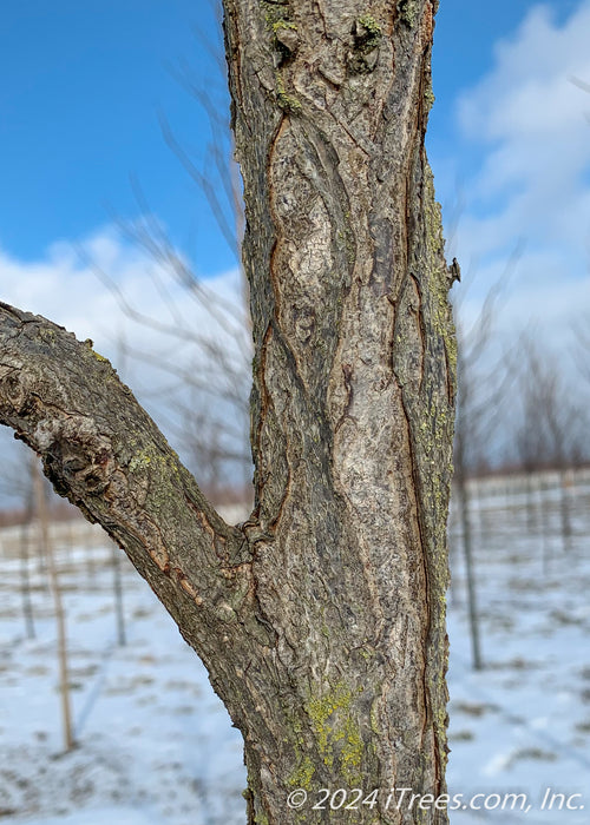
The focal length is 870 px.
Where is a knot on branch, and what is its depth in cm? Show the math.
Location: (74, 455)
Edge pixels: (43, 420), (104, 489)
Apparent span = sqrt((104 - 43)^2 + (489 - 420)^2) = 92 px
Actual span: about 5.2 cm
Depth = focal length * actual span / apparent span = 870 * 5.2 / 92 = 49.2 cm
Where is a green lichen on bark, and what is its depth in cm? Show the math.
Location: (338, 731)
Edge pixels: (329, 691), (351, 783)
Apparent span = sqrt((351 - 329)^2 + (783 - 691)^2) = 95 px
Actual span: about 5.3 cm
Depth = focal length * actual span / apparent span = 870 * 5.3 / 95 = 48.5 cm
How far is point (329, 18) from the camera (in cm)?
49.4
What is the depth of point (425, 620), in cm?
49.9
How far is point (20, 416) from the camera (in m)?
0.498
